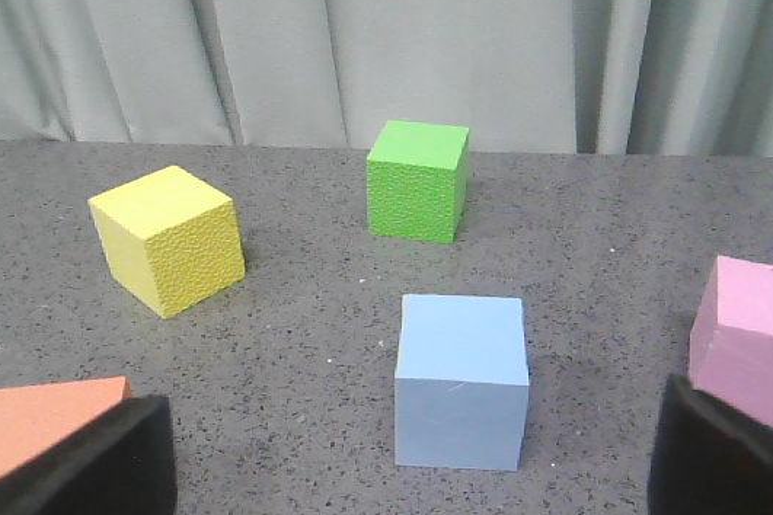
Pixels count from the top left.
[request] A robot reported the deeper blue block at <462, 381> as the less distant object compared with the green cube at <418, 178>. Was that report accurate? Return JSON.
[reply] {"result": "yes"}
[request] If the picture were flipped upside down, would the deeper blue block at <462, 381> be below the green cube at <418, 178>? Return JSON.
[reply] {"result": "no"}
